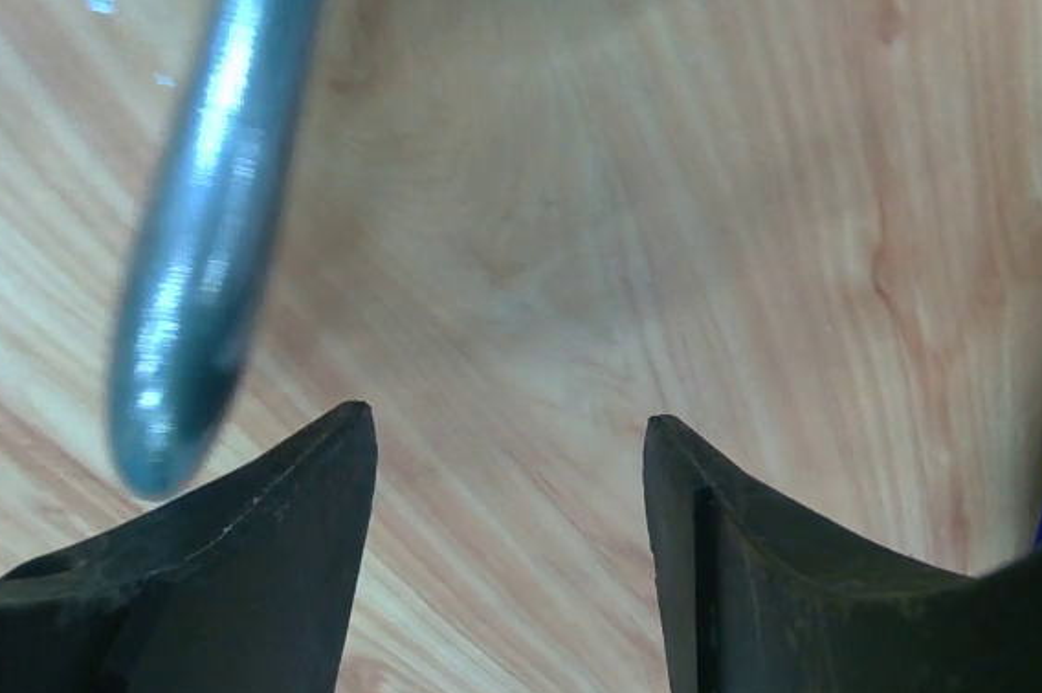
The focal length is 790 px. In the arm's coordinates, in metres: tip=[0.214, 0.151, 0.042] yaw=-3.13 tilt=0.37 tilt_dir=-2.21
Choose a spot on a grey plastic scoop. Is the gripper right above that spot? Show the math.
Grey plastic scoop: pixel (197, 277)
Where the gripper would land: (480, 336)
Error right in the image ≈ -0.043 m
Error up in the image ≈ 0.045 m
Image right, in the arm's axes = (cos(yaw), sin(yaw)) = (cos(-3.13), sin(-3.13)) = (-1.000, -0.012)
Image up, in the arm's axes = (-sin(yaw), cos(yaw)) = (0.012, -1.000)
Move = error right · image right + error up · image up = -0.043 · (-1.000, -0.012) + 0.045 · (0.012, -1.000) = (0.044, -0.044) m
New position = tip + move = (0.214, 0.151) + (0.044, -0.044) = (0.258, 0.107) m
Length of the move = √(0.044² + (-0.044)²) = 0.062 m
Lined up (within 0.02 m)? 0.062 ≥ 0.02, so no
